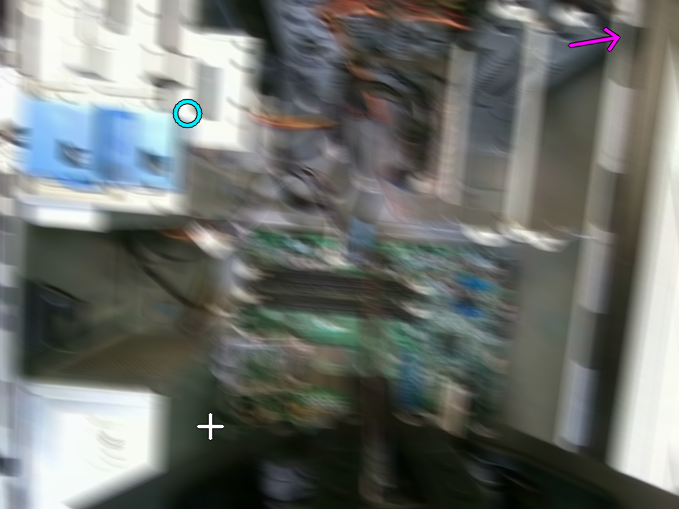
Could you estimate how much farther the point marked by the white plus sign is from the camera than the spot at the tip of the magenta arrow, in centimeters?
13.3 centimeters

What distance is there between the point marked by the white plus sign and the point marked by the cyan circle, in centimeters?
25.7 centimeters

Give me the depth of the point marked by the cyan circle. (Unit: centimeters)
22.9 centimeters

